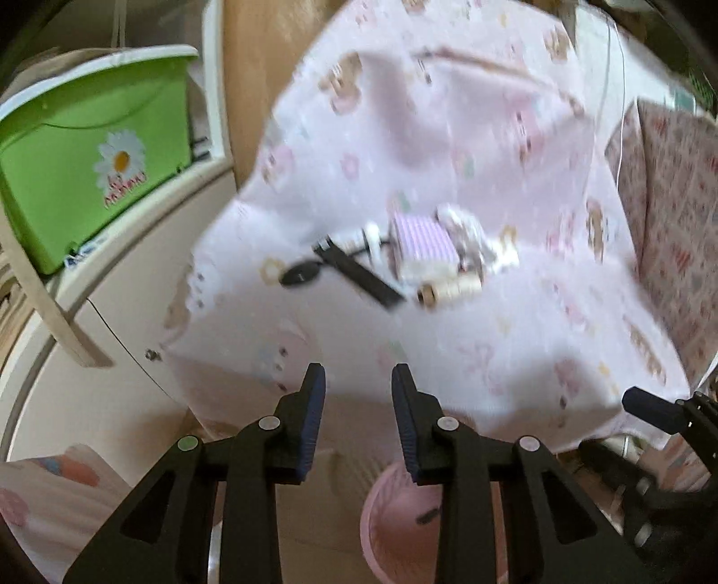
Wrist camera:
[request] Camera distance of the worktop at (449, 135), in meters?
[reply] 0.227
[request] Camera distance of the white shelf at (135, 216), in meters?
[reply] 0.311
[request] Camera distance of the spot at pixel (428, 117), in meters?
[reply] 0.218
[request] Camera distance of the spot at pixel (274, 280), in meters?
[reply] 0.235
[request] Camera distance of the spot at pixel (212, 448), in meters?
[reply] 0.072
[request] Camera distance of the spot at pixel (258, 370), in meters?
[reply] 0.172
